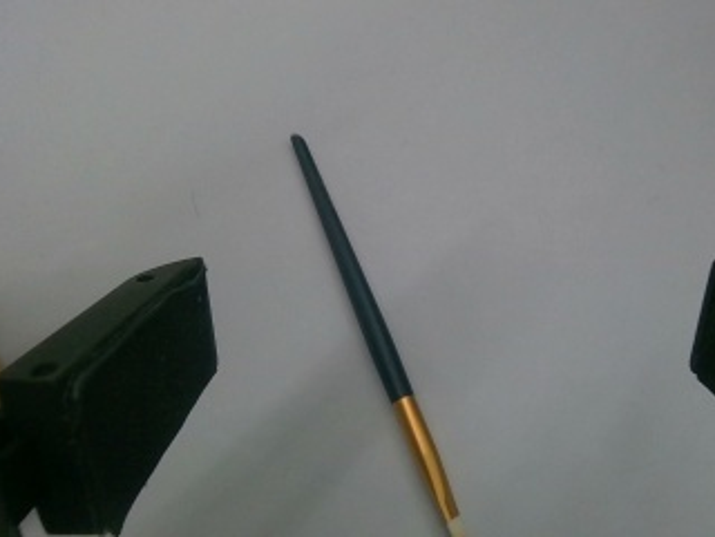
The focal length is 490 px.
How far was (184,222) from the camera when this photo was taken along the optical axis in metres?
0.18

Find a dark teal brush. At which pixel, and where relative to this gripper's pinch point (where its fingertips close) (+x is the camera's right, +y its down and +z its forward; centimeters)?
[360,296], offset (-1.9, 0.7, 5.2)

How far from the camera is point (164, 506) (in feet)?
0.44

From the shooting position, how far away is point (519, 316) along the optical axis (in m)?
0.17

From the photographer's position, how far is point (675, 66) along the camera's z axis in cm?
24.3

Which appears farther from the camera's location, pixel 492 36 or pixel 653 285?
pixel 492 36

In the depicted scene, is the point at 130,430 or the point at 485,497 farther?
the point at 485,497

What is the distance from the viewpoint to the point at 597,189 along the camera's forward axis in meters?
0.20

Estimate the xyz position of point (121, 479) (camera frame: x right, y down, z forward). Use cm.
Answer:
(-3.1, 2.8, 6.8)

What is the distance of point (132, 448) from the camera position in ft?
0.23

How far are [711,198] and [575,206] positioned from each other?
68mm

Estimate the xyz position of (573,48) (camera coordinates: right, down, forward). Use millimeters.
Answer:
(112, -115, 242)

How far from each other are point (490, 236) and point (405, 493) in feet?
0.32

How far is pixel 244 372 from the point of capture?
153mm

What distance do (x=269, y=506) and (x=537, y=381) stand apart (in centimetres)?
9.1

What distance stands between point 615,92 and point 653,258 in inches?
3.72

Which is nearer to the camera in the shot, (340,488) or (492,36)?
(340,488)

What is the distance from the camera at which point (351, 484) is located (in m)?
0.14
